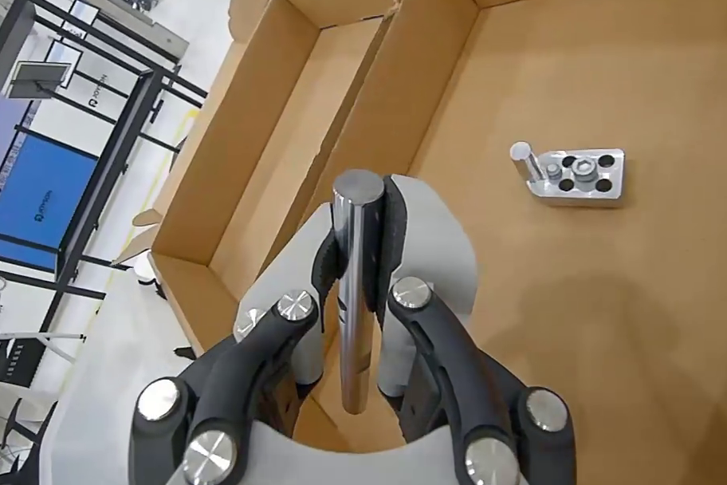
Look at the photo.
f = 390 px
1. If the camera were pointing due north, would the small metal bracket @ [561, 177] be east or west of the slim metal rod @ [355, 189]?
east
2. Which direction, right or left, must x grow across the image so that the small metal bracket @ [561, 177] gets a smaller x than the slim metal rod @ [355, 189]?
left
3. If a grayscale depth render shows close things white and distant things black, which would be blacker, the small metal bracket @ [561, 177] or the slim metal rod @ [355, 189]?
the small metal bracket
